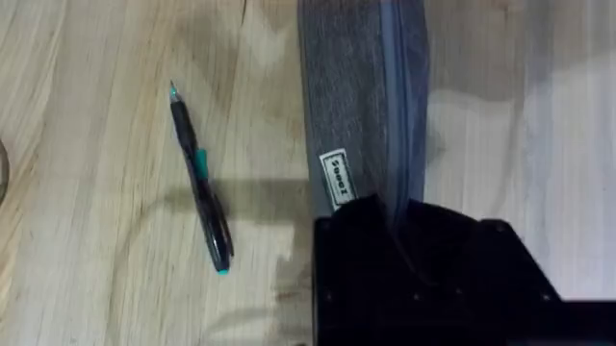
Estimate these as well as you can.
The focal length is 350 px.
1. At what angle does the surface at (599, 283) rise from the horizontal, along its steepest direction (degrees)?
0
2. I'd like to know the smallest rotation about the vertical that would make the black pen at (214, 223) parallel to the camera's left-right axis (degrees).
72
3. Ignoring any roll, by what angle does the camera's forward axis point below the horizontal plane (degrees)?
82
